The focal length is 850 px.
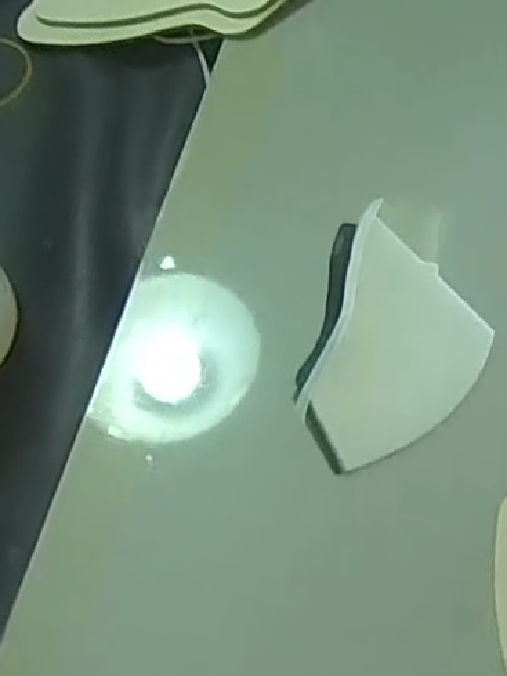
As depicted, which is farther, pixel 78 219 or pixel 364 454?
pixel 78 219

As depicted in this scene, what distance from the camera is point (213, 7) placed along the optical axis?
365 millimetres

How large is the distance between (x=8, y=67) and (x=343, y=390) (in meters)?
0.223

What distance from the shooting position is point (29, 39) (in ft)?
1.267

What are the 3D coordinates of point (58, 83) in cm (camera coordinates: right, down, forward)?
(-8.8, -11.5, 38.0)

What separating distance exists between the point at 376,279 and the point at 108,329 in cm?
10.7

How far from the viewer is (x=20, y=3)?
404 millimetres

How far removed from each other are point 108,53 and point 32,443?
0.180 m

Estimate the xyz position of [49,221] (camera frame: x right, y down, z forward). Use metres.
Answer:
(-0.083, -0.048, 0.353)

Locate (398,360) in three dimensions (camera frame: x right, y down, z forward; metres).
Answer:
(0.050, 0.007, 0.289)

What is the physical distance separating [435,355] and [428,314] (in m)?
0.015

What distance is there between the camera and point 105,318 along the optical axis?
33.5 centimetres

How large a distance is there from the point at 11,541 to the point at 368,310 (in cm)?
14.0

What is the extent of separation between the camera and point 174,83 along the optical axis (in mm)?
376

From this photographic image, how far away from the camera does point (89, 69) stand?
0.381 meters

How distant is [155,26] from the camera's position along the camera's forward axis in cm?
37.1

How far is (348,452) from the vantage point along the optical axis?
0.278 meters

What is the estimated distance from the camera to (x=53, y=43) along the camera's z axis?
1.253 ft

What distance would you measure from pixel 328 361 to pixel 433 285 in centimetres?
4.8
